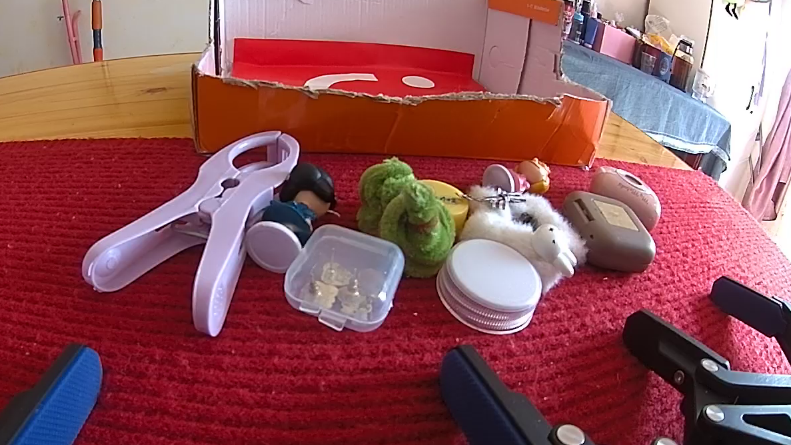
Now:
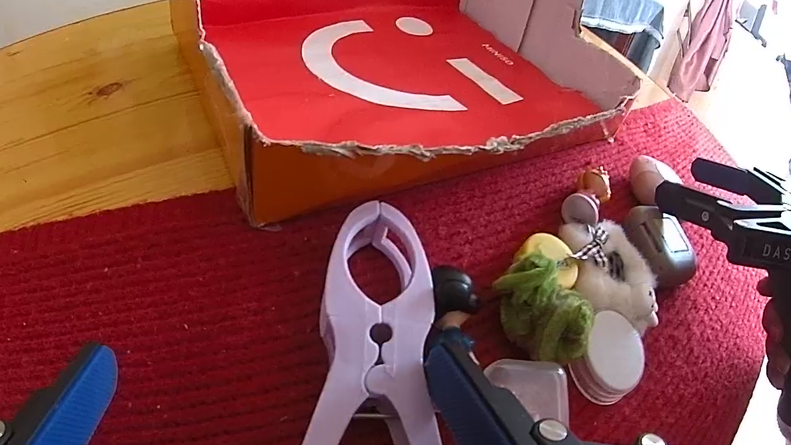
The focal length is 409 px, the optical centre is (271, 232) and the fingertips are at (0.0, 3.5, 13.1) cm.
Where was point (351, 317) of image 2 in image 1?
[214, 173]
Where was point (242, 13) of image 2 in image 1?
[272, 56]
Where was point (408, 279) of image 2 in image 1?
[272, 164]
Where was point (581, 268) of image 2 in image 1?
[472, 207]
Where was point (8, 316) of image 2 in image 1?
[19, 172]
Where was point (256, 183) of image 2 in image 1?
[200, 115]
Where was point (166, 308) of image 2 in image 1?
[115, 178]
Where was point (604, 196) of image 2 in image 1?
[538, 182]
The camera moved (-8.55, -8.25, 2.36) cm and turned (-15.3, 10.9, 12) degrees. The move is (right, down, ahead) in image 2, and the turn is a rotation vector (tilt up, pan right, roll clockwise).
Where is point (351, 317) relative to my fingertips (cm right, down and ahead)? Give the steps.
Same point in image 1: (214, 173)
Lens distortion: small
Corrected for the turn = (214, 173) rotated by (15.3, -10.9, -12) degrees = (99, 73)
Shift in x = 99 − 351 = -252 px
Pixels from centre = 99 − 271 = -172 px
Depth = (focal length × move right − pixels from centre × move ahead) / shift = (409 × (-8.55) − (-172) × 2.36) / (-252) = (-3496.95 − (-405.92)) / (-252) = -3091.03 / (-252) = 12.3 cm
Right of the camera = (x − centre x) × depth / focal length = (351 − 271) × 12.3 / 409 = 2.4 cm
Down from the camera = (y − centre y) × depth / focal length = (317 − 232) × 12.3 / 409 = 2.6 cm
From the fingertips = (right, down, depth) − fingertips = (2.4, 2.6, 12.3) − (0.0, 3.5, 13.1) = (2.4, -0.9, -0.8) cm
Would closing now pinch that exact spot? maybe
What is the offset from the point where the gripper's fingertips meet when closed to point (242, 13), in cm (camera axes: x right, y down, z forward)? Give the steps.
Same point in image 1: (272, 56)
Lens distortion: large, but it mostly cancels out here
Corrected for the turn = (272, 56) rotated by (15.3, -10.9, -12) degrees = (129, -88)
Shift in x = 129 − 242 = -113 px
Pixels from centre = 129 − 271 = -142 px
Depth = (focal length × move right − pixels from centre × move ahead) / shift = (409 × (-8.55) − (-142) × 2.36) / (-113) = (-3496.95 − (-335.12)) / (-113) = -3161.83 / (-113) = 28.0 cm
Right of the camera ≈ -2.2 cm
Down from the camera ≈ -16.7 cm
From the fingertips = (right, down, depth) − fingertips = (-2.2, -16.7, 28.0) − (0.0, 3.5, 13.1) = (-2.2, -20.2, 14.9) cm
Would closing now pinch that exact spot? no
